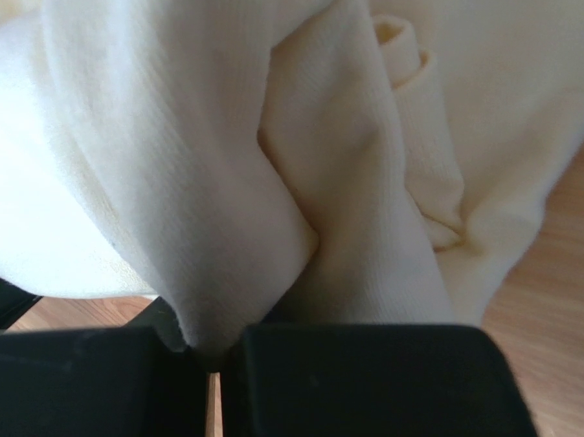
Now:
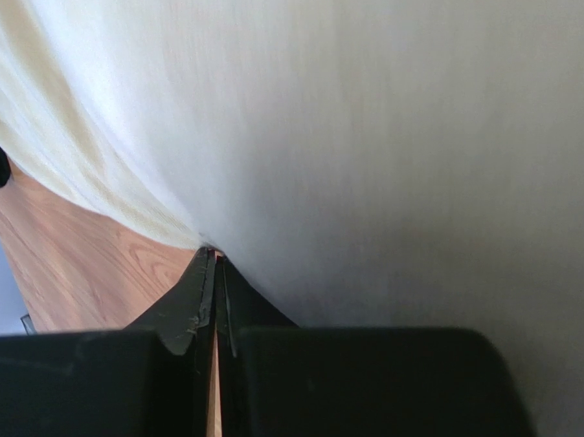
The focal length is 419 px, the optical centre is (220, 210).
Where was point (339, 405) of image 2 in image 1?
on the gripper
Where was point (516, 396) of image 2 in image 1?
on the gripper
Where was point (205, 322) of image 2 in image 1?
on the gripper
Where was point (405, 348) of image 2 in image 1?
on the gripper
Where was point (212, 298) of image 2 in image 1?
on the gripper
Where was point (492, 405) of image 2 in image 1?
on the gripper
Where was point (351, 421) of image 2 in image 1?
on the gripper
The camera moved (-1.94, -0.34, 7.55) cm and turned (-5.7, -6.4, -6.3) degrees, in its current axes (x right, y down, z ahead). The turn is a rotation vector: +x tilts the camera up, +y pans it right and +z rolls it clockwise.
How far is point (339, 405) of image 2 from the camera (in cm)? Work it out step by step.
Match in image 1: it moves with the camera, so can't triangulate
Depth by eye ≈ 3.1 cm
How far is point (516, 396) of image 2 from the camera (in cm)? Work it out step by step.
Match in image 1: it moves with the camera, so can't triangulate
Depth by eye ≈ 3.2 cm
